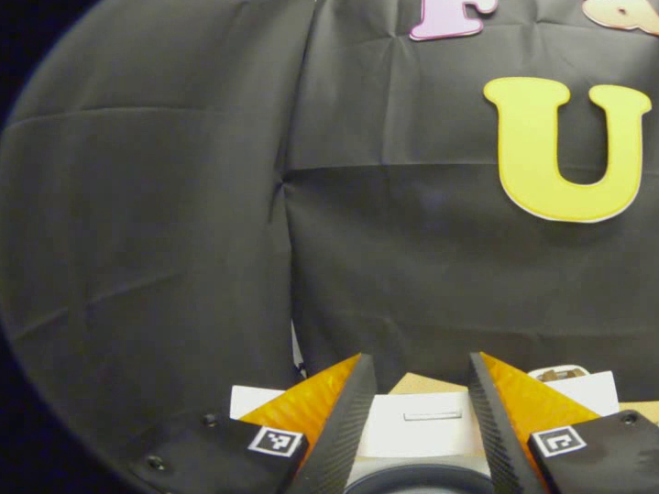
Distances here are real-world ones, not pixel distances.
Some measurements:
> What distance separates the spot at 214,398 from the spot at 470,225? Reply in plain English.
approx 78.4 cm
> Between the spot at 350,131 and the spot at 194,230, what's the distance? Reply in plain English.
Straight line: 45.5 cm.
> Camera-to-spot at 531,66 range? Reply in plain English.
Close to 38.7 cm.
